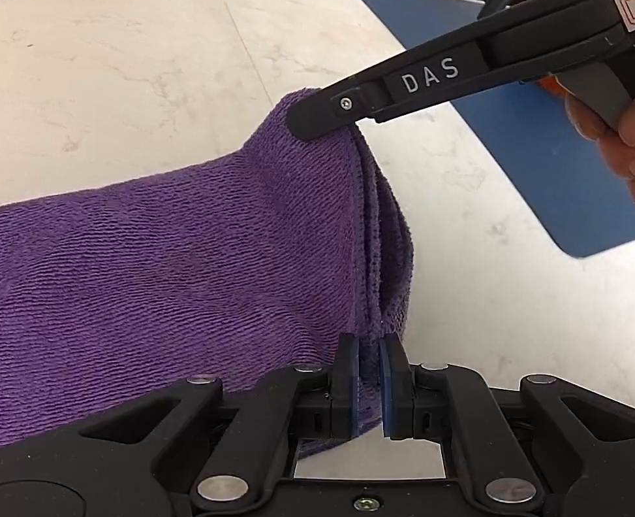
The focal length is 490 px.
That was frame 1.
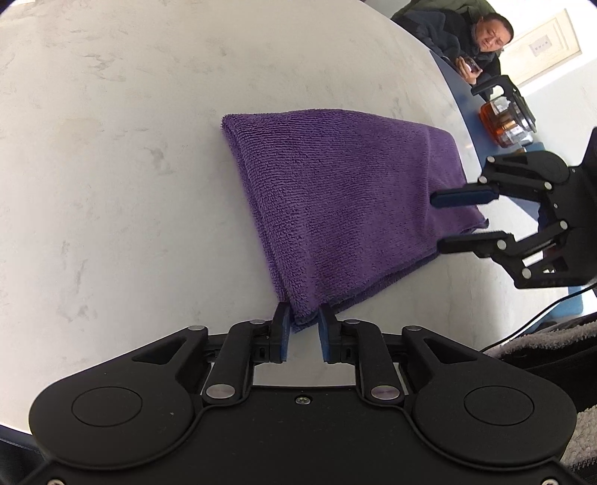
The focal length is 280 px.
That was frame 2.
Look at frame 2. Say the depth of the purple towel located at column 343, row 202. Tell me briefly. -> Roughly 0.201 meters from the viewpoint.
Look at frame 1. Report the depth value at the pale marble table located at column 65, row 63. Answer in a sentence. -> It's about 0.305 meters away.
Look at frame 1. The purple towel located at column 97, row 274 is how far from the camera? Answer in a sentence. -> I'd estimate 0.201 meters.
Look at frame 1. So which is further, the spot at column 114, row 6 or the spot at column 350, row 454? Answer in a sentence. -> The spot at column 114, row 6 is more distant.
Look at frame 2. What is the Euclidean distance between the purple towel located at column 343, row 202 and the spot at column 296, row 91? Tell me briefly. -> Looks like 0.124 meters.
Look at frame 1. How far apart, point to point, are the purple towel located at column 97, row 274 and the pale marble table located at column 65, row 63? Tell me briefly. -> Looks like 0.201 meters.
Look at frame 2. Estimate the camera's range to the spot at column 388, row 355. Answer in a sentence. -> It's roughly 0.073 meters from the lens.
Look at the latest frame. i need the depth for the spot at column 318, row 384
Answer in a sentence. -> I'd estimate 0.177 meters.
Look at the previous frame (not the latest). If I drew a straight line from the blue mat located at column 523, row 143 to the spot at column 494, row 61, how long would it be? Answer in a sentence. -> That's roughly 0.276 meters.
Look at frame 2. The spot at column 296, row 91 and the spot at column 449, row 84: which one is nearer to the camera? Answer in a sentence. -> The spot at column 296, row 91 is the nearer one.
